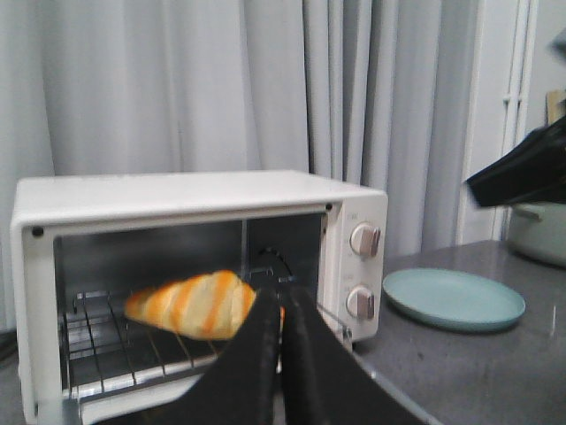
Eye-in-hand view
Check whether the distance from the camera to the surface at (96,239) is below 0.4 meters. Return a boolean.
false
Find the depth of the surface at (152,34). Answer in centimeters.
64.7 centimeters or so.
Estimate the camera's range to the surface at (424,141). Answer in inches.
Estimated at 36.1 inches.
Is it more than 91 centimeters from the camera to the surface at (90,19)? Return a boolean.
false
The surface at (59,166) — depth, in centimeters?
59.8 centimeters from the camera.
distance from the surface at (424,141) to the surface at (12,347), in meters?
Around 0.790 meters, point to point.
